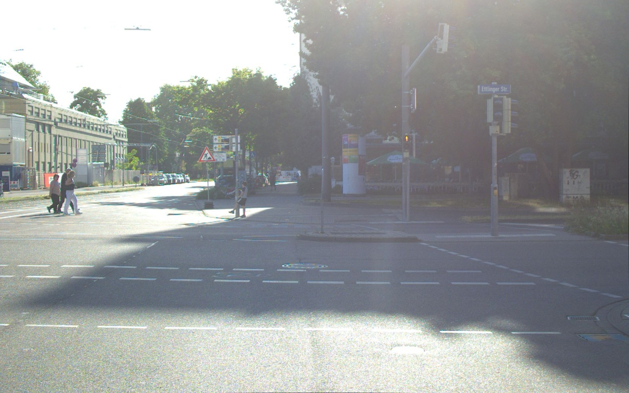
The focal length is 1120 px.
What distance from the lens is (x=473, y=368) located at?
370 inches

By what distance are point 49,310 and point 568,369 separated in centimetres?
614

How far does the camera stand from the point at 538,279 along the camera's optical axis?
1712 cm

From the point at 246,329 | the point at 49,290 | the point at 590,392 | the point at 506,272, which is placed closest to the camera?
the point at 590,392

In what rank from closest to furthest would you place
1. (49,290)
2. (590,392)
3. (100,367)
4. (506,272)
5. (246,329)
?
(590,392)
(100,367)
(246,329)
(49,290)
(506,272)

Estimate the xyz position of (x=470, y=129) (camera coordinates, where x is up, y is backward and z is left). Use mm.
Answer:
(2672, -47565, -6691)

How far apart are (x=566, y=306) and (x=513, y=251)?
8.21 meters

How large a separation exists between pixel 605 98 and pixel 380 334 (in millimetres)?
34625

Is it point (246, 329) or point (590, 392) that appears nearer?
point (590, 392)

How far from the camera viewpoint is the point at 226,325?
11.8 metres

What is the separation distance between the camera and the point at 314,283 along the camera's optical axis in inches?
647

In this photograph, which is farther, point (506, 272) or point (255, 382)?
point (506, 272)

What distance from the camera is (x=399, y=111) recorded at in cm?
4556

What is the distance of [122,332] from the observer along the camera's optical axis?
36.4ft

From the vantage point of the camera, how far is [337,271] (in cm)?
1830

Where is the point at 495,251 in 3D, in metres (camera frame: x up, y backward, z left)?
(-1.14, -22.07, -3.60)

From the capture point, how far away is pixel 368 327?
466 inches

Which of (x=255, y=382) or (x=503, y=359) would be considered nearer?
(x=255, y=382)

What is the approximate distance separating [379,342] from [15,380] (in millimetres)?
3629

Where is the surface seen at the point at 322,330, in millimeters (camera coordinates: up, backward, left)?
(-1414, -11557, -106)

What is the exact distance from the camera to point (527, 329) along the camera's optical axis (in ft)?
38.9

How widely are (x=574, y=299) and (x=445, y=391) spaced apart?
6783mm

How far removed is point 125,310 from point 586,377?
587 centimetres
